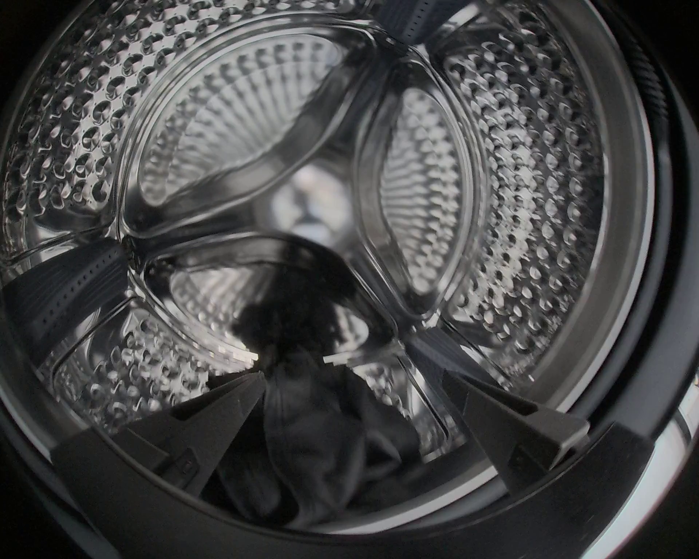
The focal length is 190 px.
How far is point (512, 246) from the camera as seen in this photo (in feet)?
0.624

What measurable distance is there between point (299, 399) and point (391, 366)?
0.577 feet

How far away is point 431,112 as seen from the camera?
7.72 inches

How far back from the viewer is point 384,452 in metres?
0.100

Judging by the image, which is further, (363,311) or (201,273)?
(363,311)

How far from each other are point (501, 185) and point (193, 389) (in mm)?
448

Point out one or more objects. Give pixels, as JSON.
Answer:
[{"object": "washing machine drum", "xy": [525, 182]}]

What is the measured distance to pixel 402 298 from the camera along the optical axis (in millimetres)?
269

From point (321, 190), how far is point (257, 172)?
63 mm

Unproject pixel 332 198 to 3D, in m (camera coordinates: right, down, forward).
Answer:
(-0.016, -0.079, 0.176)

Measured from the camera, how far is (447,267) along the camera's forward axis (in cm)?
28.1

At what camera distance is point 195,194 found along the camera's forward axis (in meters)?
0.154

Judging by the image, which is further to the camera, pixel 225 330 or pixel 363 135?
pixel 225 330

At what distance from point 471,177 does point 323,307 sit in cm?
28.8

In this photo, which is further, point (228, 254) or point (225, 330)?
point (225, 330)

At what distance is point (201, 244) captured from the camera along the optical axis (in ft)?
0.569

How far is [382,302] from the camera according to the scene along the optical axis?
261mm

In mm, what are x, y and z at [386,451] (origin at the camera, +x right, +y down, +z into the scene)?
(26, 118, 101)
